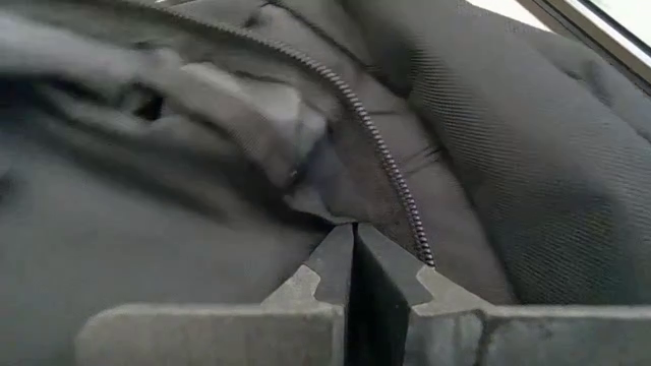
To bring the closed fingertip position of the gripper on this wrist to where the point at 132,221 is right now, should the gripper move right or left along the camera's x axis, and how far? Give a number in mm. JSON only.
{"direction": "left", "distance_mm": 76}

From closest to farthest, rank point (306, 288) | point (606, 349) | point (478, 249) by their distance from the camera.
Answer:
point (606, 349) → point (306, 288) → point (478, 249)

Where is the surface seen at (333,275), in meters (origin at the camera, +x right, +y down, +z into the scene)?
(0.002, 0.019, 0.069)

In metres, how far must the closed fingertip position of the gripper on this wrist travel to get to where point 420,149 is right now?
0.038

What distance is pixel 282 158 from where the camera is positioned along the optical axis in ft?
0.352

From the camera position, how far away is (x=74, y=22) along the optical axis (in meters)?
0.120

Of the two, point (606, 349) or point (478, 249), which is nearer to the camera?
point (606, 349)

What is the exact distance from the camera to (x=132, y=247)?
0.109 m

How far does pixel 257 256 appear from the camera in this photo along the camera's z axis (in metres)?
0.110

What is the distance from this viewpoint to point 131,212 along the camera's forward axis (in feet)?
0.374

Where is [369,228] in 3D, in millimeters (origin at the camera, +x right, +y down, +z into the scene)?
(14, 14, 99)

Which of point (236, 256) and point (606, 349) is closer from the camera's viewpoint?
point (606, 349)

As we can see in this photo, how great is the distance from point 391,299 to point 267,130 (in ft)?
0.210

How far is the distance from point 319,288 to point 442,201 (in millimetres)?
61

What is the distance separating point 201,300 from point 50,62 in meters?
0.097

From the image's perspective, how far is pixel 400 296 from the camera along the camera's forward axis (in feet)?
0.207

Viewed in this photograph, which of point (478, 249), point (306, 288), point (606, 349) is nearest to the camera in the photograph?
point (606, 349)

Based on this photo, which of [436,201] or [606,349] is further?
[436,201]

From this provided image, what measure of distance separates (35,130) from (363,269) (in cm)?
12.6

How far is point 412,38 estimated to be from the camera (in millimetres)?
110

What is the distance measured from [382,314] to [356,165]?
5.0 centimetres

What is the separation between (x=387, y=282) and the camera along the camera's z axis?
0.071 meters

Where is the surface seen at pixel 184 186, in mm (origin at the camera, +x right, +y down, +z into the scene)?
(-48, 1, 115)

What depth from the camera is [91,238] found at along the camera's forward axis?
110mm

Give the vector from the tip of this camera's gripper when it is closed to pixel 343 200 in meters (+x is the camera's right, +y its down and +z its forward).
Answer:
(-0.004, -0.012, 0.002)

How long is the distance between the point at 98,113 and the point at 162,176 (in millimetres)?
32
